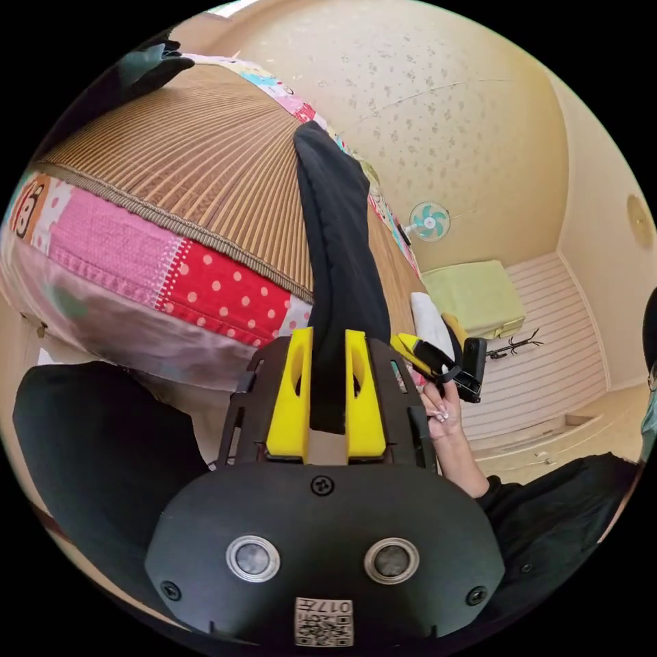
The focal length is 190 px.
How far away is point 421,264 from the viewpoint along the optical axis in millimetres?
2444

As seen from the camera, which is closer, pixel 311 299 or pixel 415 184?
pixel 311 299

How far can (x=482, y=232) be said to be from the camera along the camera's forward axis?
1.799 meters

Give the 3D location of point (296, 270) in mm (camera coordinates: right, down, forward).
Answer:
(-46, -88, 247)

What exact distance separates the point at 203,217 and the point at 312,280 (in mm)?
163

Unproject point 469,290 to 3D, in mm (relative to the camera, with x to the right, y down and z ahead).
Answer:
(1895, -632, 2221)

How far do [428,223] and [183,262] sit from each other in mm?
2094

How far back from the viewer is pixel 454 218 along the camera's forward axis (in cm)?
173.5

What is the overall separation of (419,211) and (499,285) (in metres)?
1.588

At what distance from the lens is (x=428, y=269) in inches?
99.50

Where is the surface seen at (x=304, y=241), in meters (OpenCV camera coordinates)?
(-0.041, -0.149, 0.282)

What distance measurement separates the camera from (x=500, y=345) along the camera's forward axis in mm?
2107

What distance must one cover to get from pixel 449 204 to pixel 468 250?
84.4 cm

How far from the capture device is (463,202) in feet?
4.975

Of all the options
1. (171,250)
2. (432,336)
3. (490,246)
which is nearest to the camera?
(171,250)

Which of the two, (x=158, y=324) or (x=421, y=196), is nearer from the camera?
(x=158, y=324)

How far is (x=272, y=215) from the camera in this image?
0.237 meters

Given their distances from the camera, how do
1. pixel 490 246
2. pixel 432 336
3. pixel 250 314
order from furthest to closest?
pixel 490 246 > pixel 432 336 > pixel 250 314

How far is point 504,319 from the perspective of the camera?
1888 mm

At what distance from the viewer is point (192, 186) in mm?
142

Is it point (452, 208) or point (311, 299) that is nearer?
point (311, 299)

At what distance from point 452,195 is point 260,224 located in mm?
2308

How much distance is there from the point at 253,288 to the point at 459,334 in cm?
103.8
